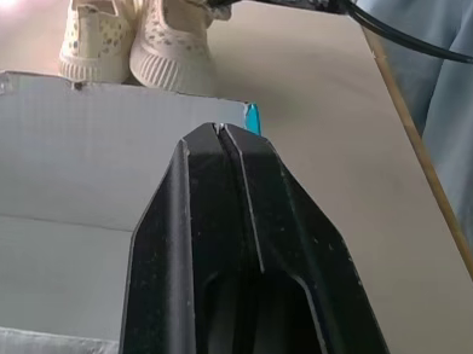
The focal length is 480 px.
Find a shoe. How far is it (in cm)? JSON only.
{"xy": [102, 19], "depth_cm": 38.2}
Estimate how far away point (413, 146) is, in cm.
37.7
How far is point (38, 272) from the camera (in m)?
0.226
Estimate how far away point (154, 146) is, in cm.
22.6
